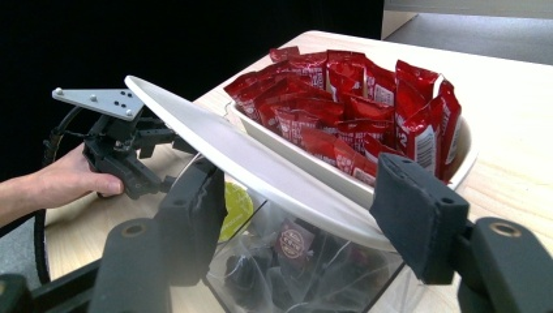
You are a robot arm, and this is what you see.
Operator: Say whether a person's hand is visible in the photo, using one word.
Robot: Yes
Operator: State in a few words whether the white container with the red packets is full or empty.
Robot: Full of packets
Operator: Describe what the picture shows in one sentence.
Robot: A gripper holds a white plate-like object over a light wooden table, near a white container of shiny red packets and a clear bin, while a person's hand holds a black device on the left.
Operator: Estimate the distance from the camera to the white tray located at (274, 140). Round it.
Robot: 18 cm
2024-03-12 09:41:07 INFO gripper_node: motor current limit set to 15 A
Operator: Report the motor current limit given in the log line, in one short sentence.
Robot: The motor current limit is 15 A.
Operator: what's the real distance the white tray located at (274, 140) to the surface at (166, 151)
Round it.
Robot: 32 cm
